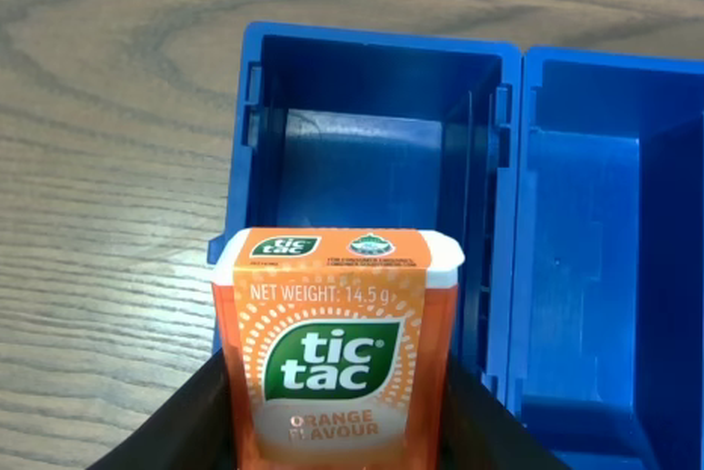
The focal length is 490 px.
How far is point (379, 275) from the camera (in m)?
0.070
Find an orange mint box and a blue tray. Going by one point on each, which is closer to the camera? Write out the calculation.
Orange mint box: pixel (334, 296), depth ≈ 7.1 cm
Blue tray: pixel (611, 168), depth ≈ 24.9 cm
Depths: 7.1 < 24.9
Closer: orange mint box
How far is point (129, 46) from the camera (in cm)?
26.2
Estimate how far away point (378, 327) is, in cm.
7.3
